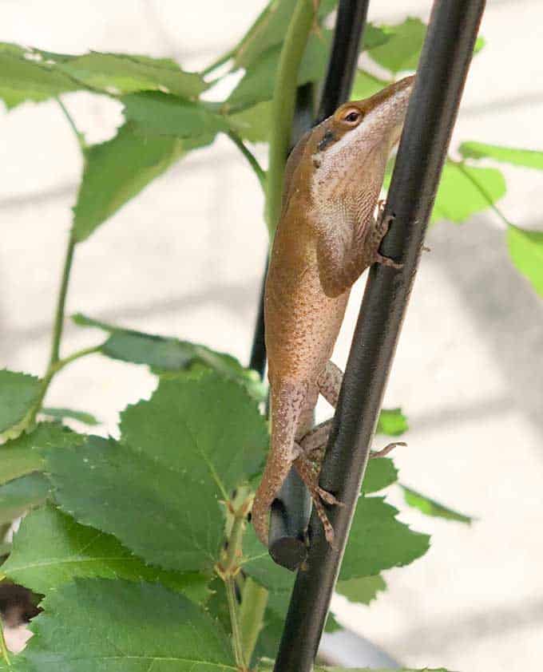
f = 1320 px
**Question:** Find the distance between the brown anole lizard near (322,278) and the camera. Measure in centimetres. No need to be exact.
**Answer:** About 21 cm.

